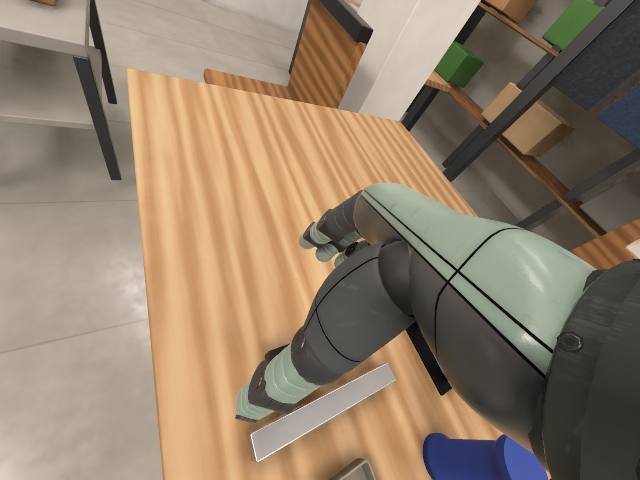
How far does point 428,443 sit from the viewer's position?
36.8 centimetres

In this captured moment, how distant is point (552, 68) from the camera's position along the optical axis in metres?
1.74

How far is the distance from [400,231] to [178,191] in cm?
46.7

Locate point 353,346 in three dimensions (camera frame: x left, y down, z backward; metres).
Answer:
(-0.013, 0.041, -0.098)

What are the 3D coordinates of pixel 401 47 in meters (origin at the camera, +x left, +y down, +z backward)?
(-0.342, -0.807, -1.060)

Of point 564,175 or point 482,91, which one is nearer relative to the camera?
point 564,175

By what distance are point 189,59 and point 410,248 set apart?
108.27 inches

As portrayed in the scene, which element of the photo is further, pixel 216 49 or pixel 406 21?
pixel 216 49

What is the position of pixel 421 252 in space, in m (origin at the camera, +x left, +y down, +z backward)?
(-0.033, 0.004, -0.082)

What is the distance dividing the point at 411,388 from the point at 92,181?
153.2cm

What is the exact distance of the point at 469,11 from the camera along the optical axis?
3.416 ft

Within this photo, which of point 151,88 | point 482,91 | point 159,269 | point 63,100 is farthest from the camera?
point 482,91

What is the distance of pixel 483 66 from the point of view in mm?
3002

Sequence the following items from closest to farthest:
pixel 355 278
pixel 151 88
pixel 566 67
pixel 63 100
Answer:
pixel 355 278 < pixel 151 88 < pixel 63 100 < pixel 566 67

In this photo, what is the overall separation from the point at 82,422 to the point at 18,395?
7.61 inches

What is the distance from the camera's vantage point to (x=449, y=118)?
3409mm

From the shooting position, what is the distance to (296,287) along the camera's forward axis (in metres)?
0.44

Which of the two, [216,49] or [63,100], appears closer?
[63,100]

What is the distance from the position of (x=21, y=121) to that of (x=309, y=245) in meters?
1.29

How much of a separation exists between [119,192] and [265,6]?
3340 millimetres

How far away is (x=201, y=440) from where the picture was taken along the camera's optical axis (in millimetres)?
284

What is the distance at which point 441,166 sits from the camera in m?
2.88

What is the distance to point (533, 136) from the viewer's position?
218.6cm
